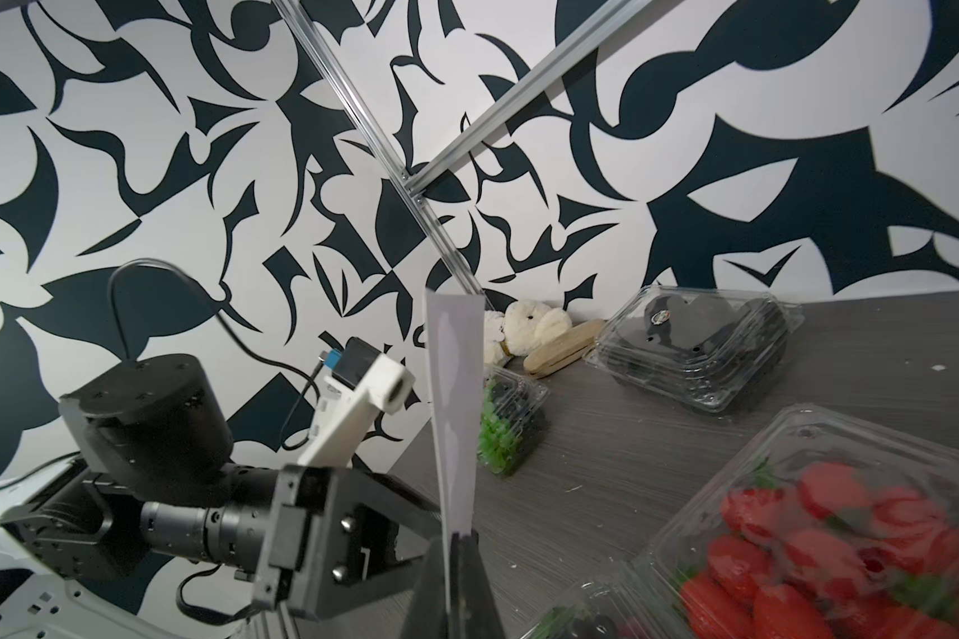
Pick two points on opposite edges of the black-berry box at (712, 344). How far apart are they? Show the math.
True span: about 19.5 cm
Edges: (620, 310), (773, 367)
Span in the image = sqrt((773 - 620)^2 + (367 - 310)^2) = 163 px
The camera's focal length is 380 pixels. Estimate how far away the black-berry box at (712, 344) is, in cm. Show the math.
Distance from the camera = focal length * true span / span in the image = 380 * 19.5 / 163 = 45.5 cm
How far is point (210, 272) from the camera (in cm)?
68.3
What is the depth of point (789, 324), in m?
0.397
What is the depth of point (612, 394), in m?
0.562
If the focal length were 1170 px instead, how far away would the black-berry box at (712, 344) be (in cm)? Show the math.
Distance from the camera = focal length * true span / span in the image = 1170 * 19.5 / 163 = 140.0 cm
